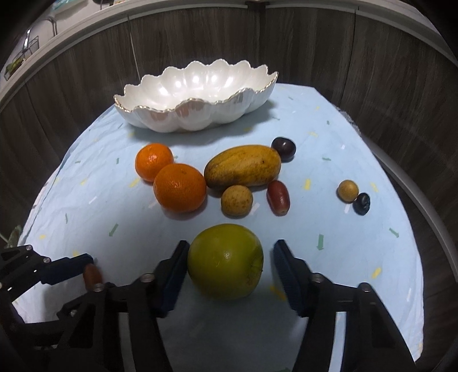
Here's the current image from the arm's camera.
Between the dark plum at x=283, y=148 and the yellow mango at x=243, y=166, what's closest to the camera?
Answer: yellow mango
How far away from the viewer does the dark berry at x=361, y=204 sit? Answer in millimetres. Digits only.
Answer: 139
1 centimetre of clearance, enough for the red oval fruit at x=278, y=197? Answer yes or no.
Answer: No.
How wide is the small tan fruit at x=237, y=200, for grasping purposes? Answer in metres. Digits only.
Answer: 0.027
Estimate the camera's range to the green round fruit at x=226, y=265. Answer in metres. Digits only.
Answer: 0.085
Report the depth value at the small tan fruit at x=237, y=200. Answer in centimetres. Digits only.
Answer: 14.1
